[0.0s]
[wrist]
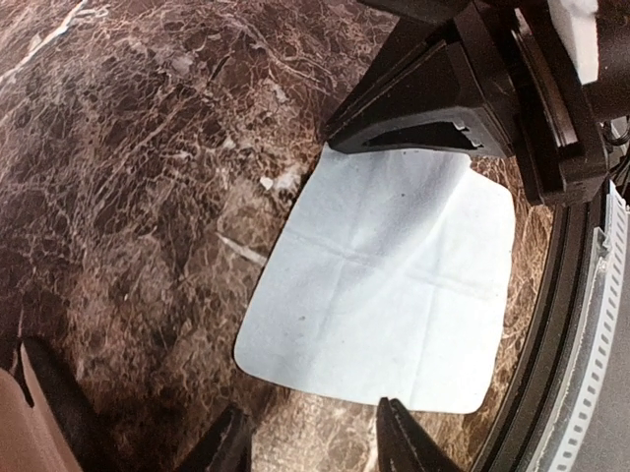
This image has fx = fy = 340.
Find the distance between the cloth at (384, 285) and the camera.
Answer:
About 152 mm.
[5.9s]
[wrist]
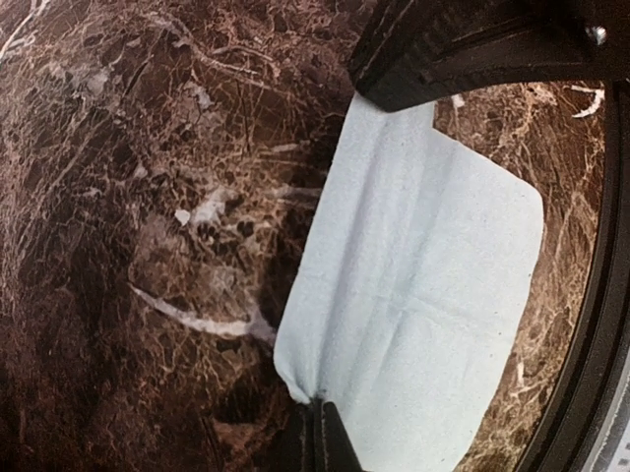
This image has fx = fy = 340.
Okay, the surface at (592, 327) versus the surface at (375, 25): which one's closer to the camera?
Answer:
The surface at (375, 25) sits closer.
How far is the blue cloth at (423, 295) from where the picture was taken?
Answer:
The camera is 115 mm from the blue cloth at (423, 295).
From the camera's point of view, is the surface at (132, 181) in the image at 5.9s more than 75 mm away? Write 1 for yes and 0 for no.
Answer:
1
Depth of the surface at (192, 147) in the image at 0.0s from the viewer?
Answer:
The depth is 140 mm.
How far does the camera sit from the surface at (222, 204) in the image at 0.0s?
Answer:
Depth: 139 mm.
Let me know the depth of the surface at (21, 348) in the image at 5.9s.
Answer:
Depth: 97 mm.
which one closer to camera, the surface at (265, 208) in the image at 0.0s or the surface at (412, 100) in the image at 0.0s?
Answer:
The surface at (412, 100) in the image at 0.0s is nearer the lens.
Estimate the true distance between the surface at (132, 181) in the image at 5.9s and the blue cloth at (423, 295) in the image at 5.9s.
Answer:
Approximately 114 mm.
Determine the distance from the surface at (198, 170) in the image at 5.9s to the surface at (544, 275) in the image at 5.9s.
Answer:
It's about 150 mm.
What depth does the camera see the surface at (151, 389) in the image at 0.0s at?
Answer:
Its depth is about 118 mm.
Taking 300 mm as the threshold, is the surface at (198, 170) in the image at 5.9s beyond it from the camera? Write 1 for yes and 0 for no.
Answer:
0
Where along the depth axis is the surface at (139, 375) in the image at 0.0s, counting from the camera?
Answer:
Somewhere near 118 mm.
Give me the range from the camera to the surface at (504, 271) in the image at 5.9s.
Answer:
Its depth is about 120 mm.
